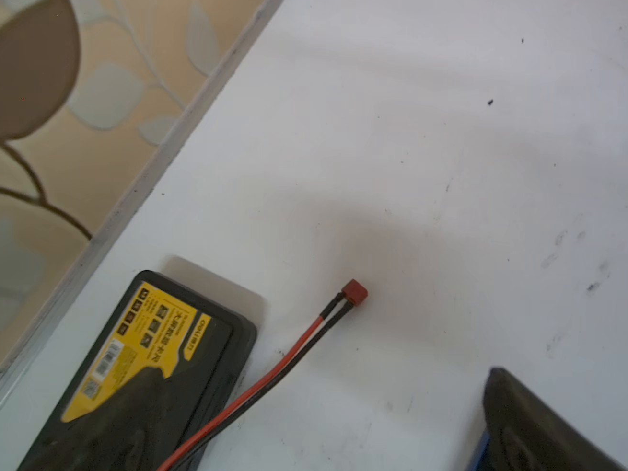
Are my finger tips less than 13 in off from the black-and-yellow bit case at pixel 145,355?
Answer:
yes
